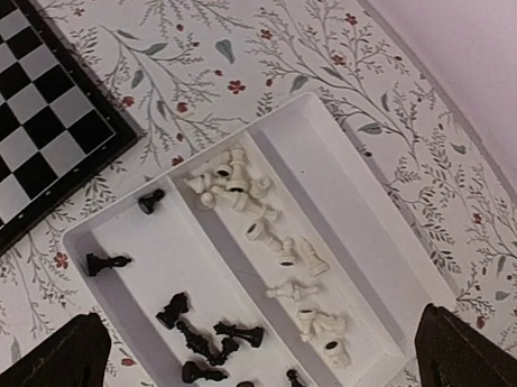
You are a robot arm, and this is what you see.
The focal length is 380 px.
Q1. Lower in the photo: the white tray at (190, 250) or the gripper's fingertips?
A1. The gripper's fingertips are lower in the photo.

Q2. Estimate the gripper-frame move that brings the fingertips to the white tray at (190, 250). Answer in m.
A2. Move the gripper 0.056 m left, 0.130 m down and 0.183 m forward.

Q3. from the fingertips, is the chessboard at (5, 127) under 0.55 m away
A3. Yes

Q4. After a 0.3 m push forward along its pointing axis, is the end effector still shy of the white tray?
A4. No

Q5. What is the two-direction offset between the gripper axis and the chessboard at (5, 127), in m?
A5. Move 0.226 m left and 0.026 m down.

